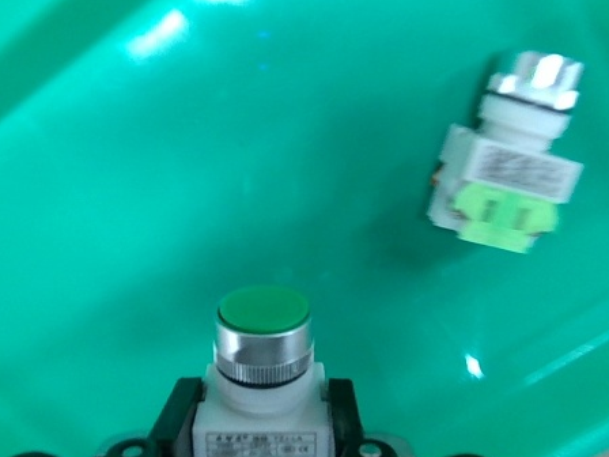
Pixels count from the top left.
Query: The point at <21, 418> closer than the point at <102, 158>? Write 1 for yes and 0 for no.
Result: 0
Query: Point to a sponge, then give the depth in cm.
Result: can't see any sponge
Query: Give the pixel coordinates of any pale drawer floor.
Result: can't see any pale drawer floor
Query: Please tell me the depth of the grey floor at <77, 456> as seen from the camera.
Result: not in the image
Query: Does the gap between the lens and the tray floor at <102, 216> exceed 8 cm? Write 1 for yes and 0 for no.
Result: 1
